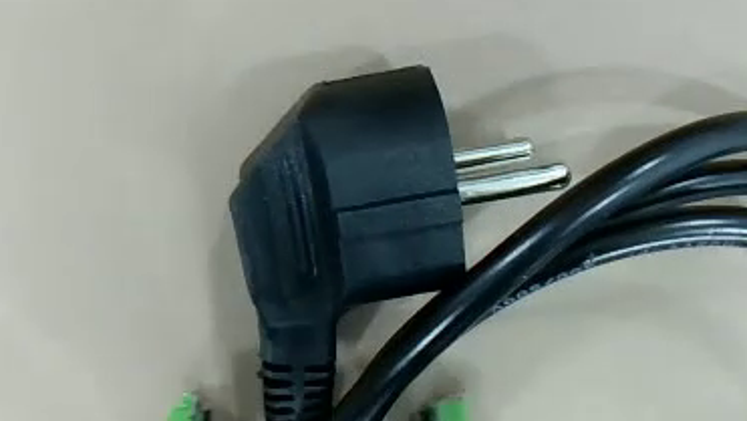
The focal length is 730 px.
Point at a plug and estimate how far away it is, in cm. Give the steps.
Pixel: (353, 194)
Opposite edges: (244, 273), (461, 238)
Span in pixels = √((461 - 244)² + (273 - 238)²) = 220 px
Physical span ≈ 3.5 cm
Distance = focal length · physical span / span in pixels = 730 · 3.5 / 220 = 11.6 cm
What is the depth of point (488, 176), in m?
0.13
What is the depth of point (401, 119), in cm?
10.6
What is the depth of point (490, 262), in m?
0.11
